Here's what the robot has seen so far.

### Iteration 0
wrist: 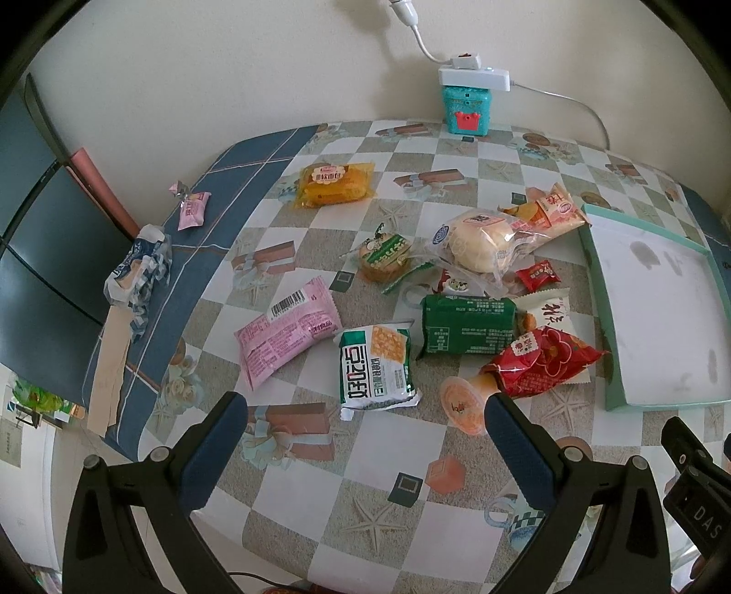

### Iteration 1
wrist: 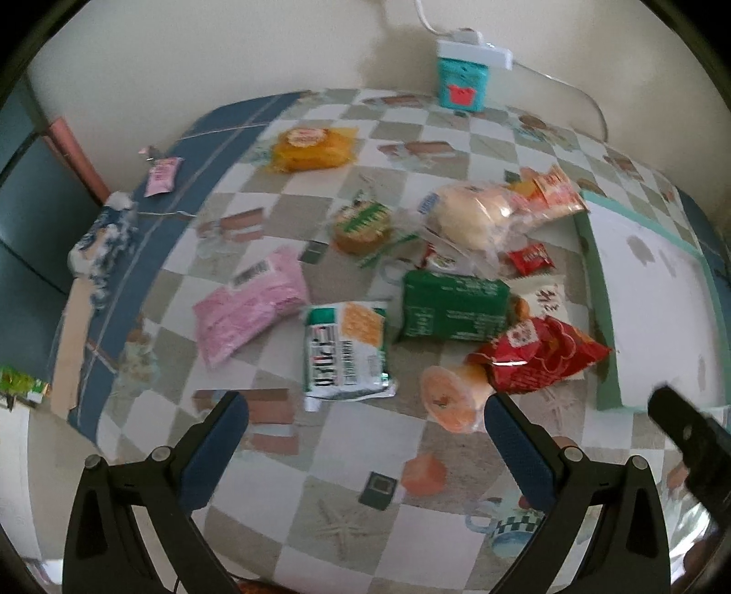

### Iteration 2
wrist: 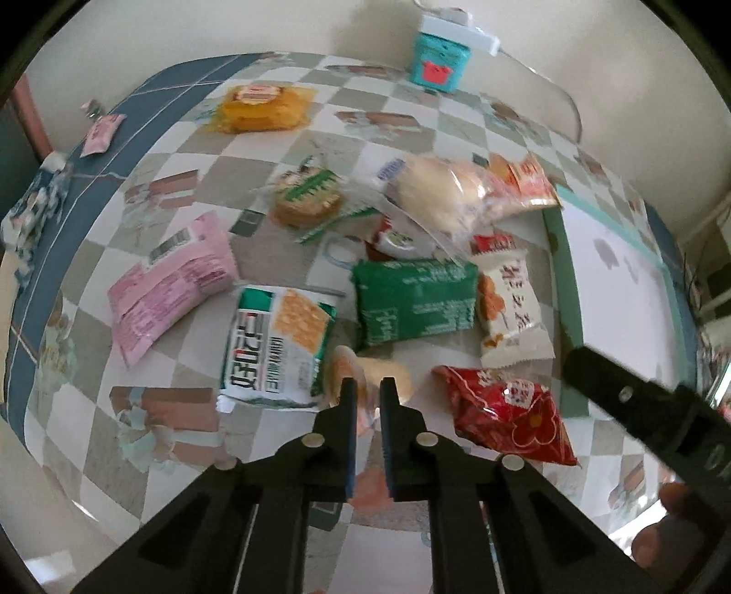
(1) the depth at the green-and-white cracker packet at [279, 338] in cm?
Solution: 14.0 centimeters
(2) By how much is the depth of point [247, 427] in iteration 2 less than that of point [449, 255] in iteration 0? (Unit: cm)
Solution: 5.5 centimeters
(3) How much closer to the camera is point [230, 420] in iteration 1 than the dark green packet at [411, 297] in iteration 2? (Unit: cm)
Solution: 6.5 centimeters
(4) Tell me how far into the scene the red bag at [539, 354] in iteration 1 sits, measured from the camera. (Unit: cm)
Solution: 13.0 centimeters
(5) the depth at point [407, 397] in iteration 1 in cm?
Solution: 18.9 centimeters
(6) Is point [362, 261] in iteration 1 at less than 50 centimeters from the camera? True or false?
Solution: true
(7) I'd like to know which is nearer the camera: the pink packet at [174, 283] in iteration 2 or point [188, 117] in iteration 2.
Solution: the pink packet at [174, 283] in iteration 2
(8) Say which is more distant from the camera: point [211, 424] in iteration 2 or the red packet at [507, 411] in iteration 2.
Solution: point [211, 424] in iteration 2
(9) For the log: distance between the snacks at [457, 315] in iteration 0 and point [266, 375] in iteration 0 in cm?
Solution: 16.6 centimeters
